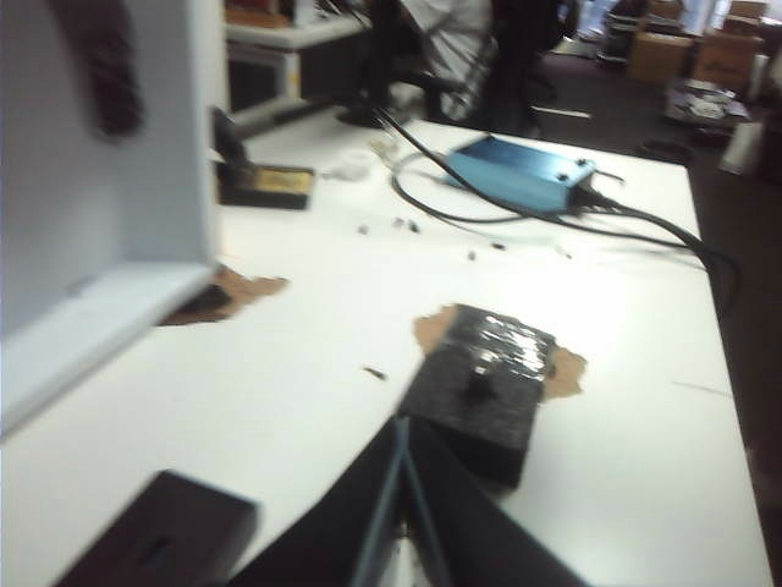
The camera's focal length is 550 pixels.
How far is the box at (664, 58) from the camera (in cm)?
453.0
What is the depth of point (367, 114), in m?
0.80
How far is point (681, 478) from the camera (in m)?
0.32
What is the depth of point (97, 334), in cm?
35.0
